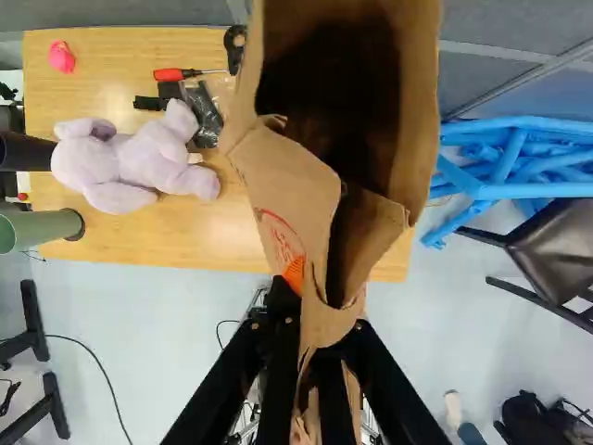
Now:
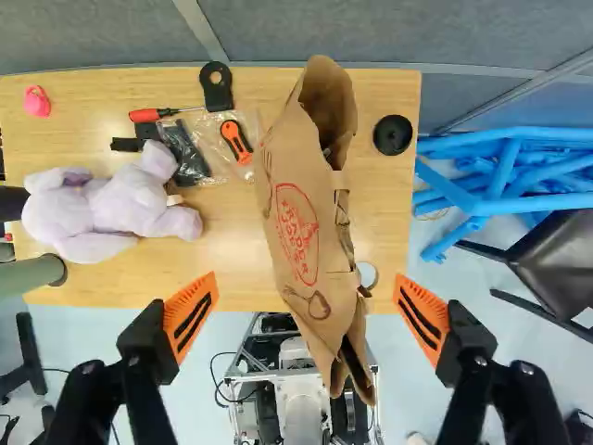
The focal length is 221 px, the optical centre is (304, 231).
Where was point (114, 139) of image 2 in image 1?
[137, 97]
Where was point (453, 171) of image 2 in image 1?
[460, 159]
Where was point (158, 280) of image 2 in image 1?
[174, 239]
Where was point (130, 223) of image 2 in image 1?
[154, 177]
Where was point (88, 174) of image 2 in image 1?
[112, 128]
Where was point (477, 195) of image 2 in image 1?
[482, 180]
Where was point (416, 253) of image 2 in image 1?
[416, 238]
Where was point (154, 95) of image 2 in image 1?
[177, 55]
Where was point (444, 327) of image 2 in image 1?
moved
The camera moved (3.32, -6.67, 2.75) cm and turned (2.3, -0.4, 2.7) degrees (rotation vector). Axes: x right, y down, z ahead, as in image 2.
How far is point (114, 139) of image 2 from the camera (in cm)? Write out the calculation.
Same point in image 1: (137, 97)
Lens distortion: small
Corrected for the turn = (137, 97) rotated by (-2.3, 0.4, -2.7) degrees = (137, 117)
Parallax in x = 137 - 114 = 23 px
Pixels from centre = 137 - 304 = -167 px
Depth = (focal length × move right - pixels from centre × move ahead) / parallax = (221 × 3.32 - (-167) × 2.75) / 23 = (733.72 - (-459.25)) / 23 = 1192.97 / 23 = 51.9 cm
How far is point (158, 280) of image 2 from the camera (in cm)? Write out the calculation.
Same point in image 1: (174, 239)
Lens distortion: small
Corrected for the turn = (174, 239) rotated by (-2.3, 0.4, -2.7) degrees = (176, 254)
Parallax in y = 254 - 280 = -26 px
Pixels from centre = 254 - 231 = 23 px
Depth = (focal length × move down - pixels from centre × move ahead) / parallax = (221 × (-6.67) - 23 × 2.75) / (-26) = (-1474.07 - 63.25) / (-26) = -1537.32 / (-26) = 59.1 cm
